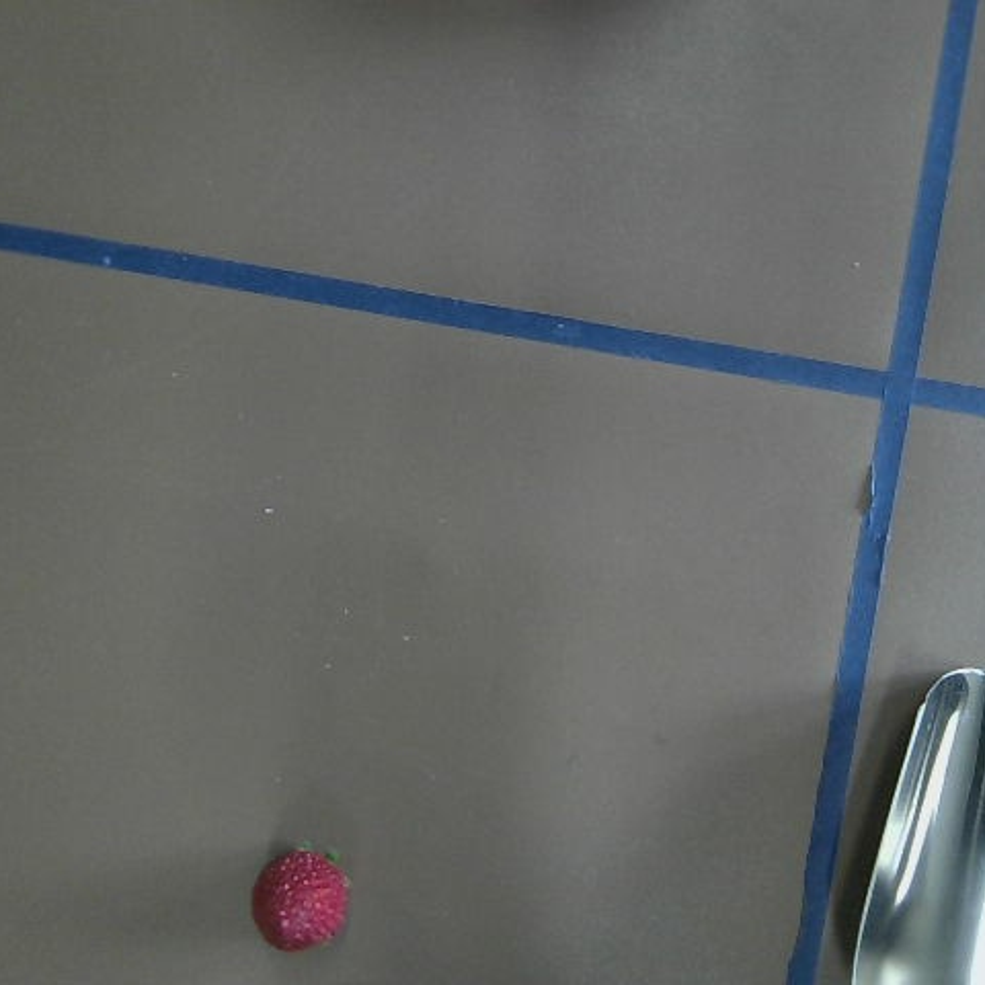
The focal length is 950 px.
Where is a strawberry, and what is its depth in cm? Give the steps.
Pixel: (302, 891)
Edges: (253, 900), (347, 900)
Size in pixels = 347 - 253 = 94 px
True size: about 3.1 cm
Distance = focal length * true size / size in pixels = 950 * 3.1 / 94 = 31.3 cm
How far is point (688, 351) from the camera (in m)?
0.338
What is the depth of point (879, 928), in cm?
31.4
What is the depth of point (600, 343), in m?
0.338
